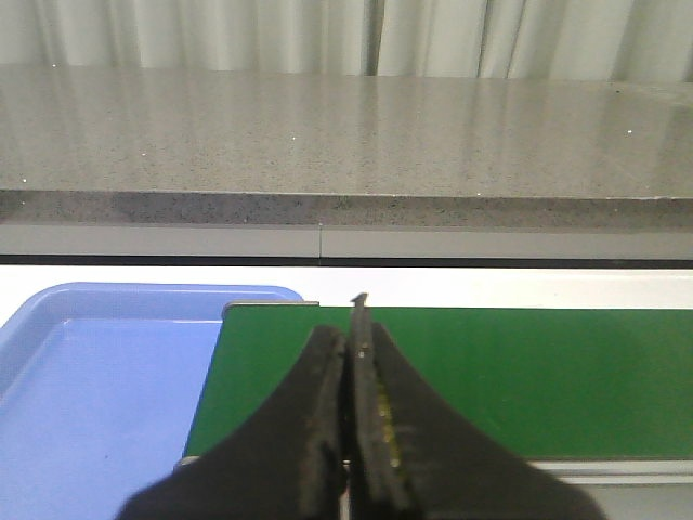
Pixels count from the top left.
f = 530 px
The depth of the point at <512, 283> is 60.0 centimeters.
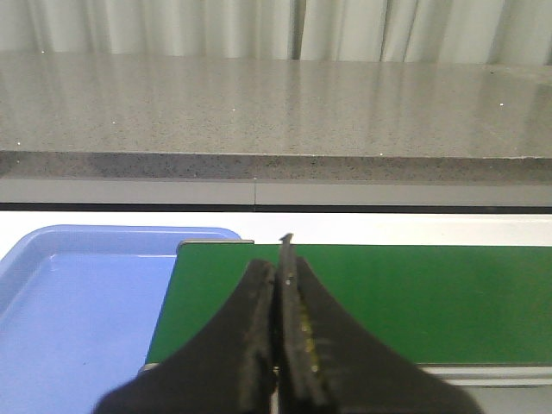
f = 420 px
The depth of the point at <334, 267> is 41.2 centimeters.
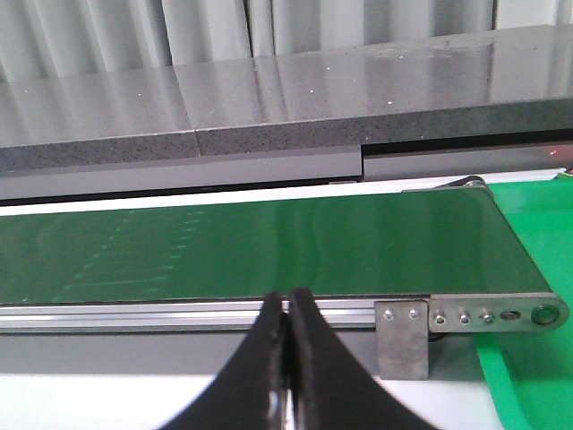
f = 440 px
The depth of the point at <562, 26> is 99.5 centimeters.
